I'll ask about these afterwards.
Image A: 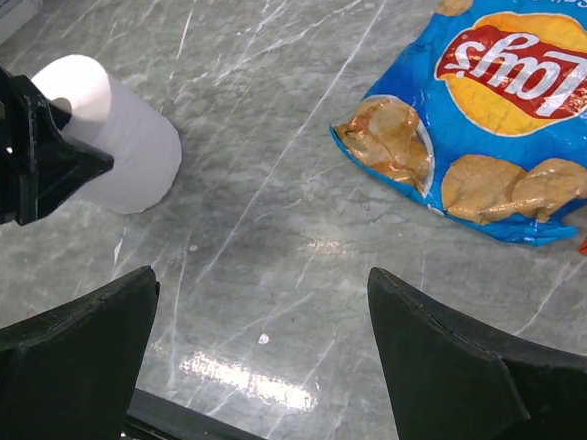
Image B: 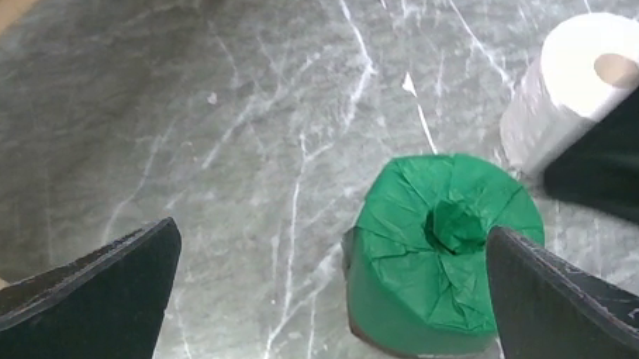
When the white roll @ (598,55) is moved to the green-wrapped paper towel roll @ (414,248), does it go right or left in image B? Left.
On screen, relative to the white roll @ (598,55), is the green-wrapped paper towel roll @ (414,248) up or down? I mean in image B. Down.
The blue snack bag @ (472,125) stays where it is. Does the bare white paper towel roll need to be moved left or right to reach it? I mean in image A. Right.
